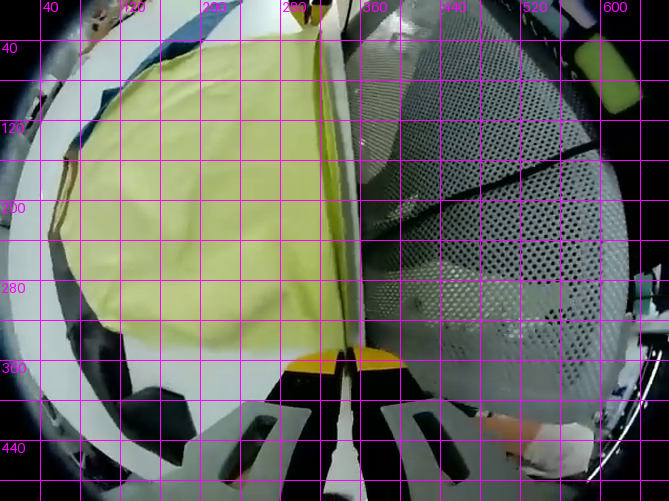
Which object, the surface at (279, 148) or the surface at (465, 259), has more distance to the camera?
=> the surface at (279, 148)
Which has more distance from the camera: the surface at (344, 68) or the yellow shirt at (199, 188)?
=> the surface at (344, 68)
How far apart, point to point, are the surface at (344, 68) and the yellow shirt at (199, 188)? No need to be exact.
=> 20cm
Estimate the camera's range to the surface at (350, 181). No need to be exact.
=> 17cm
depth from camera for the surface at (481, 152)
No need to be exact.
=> 11cm
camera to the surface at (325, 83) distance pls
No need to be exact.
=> 18cm
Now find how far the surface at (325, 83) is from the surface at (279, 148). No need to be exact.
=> 9cm
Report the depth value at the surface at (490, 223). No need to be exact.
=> 10cm
